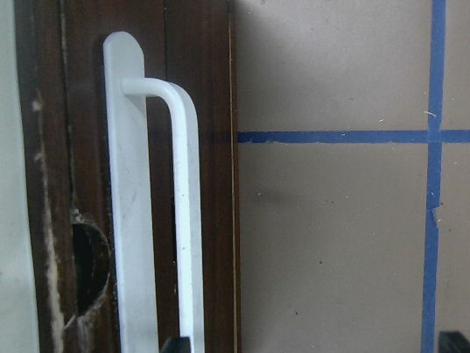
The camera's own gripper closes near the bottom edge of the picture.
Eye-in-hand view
How far is the white bar handle at (185, 229) in front of your fingers, counting only the direction they point (millimeters)? Leave out the unit.
Answer: 30
From the jaws, how far left or right is the white bar handle at (185, 229) (millimeters)? Leave out the unit. Use signs: + is left.
Answer: +56
How far above or below the gripper's pointing line does the white bar handle at (185, 229) sit in the in-hand camera (millimeters)? Leave out the unit. Positive means down.
Answer: -40
